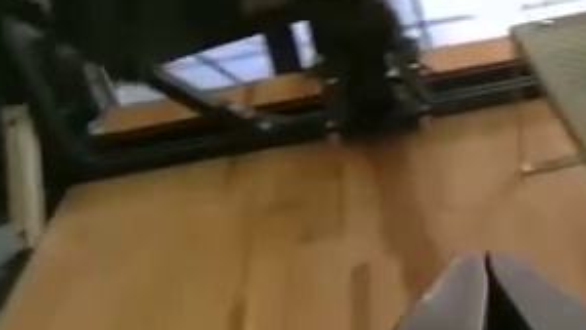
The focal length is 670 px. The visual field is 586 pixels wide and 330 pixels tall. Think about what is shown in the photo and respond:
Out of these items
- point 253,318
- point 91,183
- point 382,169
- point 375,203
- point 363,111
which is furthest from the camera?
point 91,183

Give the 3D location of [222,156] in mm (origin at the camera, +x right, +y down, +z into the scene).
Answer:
(-76, -10, 792)

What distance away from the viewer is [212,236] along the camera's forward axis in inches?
26.26

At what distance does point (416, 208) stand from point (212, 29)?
383 millimetres

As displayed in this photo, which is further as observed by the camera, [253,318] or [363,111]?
[363,111]

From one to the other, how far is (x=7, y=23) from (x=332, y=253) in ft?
1.285

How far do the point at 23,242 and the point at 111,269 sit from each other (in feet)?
0.414

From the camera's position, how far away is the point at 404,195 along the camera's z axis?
642 millimetres

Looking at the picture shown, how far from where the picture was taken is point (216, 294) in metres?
0.597

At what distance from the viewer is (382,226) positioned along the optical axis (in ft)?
2.006

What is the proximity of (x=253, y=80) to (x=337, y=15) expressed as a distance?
267mm

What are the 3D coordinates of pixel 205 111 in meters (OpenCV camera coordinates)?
(-0.090, -0.058, 0.756)

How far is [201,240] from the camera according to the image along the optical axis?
0.665 m

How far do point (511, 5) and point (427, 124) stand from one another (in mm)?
2495

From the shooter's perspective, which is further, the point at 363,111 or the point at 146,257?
the point at 363,111

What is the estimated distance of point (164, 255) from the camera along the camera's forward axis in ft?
2.170

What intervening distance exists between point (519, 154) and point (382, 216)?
159mm

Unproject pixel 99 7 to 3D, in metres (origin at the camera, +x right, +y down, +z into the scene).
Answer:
(-0.065, -0.055, 0.249)

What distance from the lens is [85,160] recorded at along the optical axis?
2.632ft

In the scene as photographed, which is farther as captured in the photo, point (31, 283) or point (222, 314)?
point (31, 283)

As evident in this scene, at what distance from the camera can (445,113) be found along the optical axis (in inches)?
29.46

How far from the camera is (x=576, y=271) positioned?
0.500 metres

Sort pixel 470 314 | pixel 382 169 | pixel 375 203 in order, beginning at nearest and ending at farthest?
pixel 470 314, pixel 375 203, pixel 382 169
